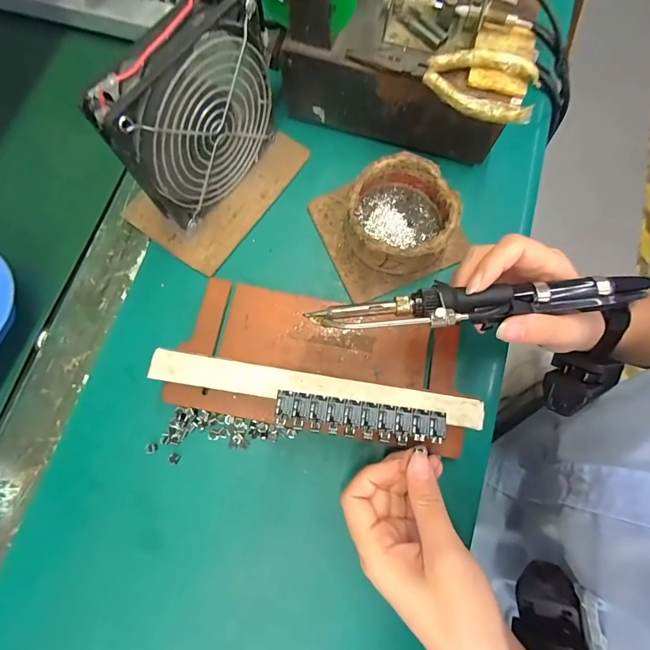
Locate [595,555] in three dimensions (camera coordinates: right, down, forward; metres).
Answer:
(0.156, 0.132, 0.212)

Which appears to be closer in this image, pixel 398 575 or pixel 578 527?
pixel 398 575

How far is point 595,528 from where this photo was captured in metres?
0.219

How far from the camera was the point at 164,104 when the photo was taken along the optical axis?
20.9 cm

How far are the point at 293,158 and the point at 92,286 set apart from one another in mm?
199

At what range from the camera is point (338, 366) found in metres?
0.279

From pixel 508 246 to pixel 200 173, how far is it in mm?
214

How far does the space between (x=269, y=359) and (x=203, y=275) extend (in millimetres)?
89

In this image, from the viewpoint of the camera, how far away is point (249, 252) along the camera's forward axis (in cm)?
30.5

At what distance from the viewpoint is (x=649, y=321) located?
299 millimetres

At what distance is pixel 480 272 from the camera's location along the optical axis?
8.63 inches

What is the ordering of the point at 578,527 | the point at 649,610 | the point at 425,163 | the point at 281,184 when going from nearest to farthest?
the point at 649,610, the point at 578,527, the point at 425,163, the point at 281,184

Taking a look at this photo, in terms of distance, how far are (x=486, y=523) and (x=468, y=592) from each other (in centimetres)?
20.5

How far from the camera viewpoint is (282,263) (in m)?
0.308

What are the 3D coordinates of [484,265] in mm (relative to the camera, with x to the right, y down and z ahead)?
(95, -35, 221)

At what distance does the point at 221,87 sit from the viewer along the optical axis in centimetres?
23.7

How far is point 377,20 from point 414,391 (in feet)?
0.922

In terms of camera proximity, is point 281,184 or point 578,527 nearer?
point 578,527

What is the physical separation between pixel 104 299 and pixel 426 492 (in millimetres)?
277

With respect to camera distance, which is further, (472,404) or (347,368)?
(347,368)

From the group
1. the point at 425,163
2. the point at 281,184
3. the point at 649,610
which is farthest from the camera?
the point at 281,184

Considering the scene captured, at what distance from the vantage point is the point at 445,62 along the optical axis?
0.259 metres

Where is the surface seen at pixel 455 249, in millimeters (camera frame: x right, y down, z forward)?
(108, -63, 305)
